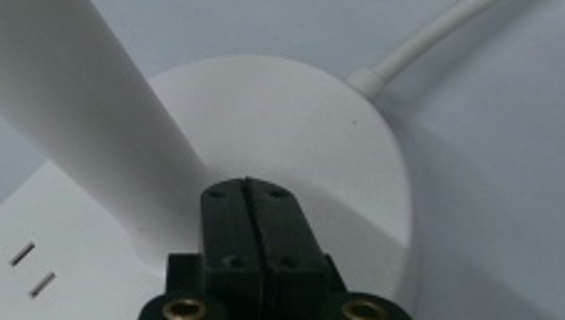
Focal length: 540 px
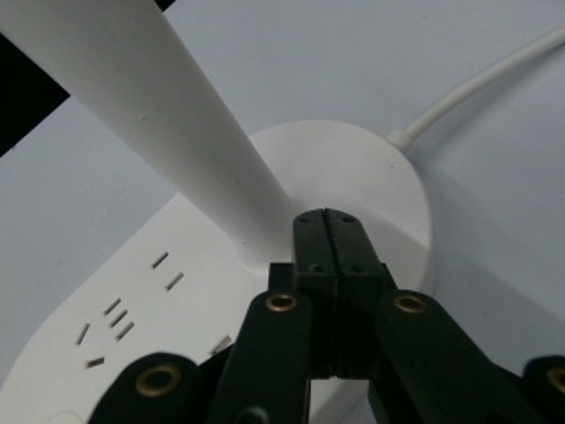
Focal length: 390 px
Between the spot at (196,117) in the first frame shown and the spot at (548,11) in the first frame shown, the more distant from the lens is the spot at (548,11) in the first frame shown.
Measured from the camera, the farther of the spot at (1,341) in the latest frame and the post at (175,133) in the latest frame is the spot at (1,341) in the latest frame.
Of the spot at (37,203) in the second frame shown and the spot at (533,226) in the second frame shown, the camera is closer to the spot at (533,226) in the second frame shown.
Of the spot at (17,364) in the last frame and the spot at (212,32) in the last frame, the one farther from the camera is the spot at (212,32) in the last frame.
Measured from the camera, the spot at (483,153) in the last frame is 15.1cm away.
